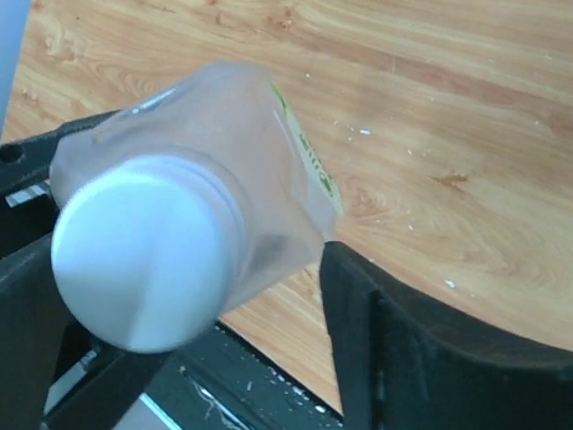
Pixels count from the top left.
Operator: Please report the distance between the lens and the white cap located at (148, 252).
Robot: Somewhere near 10.4 centimetres.
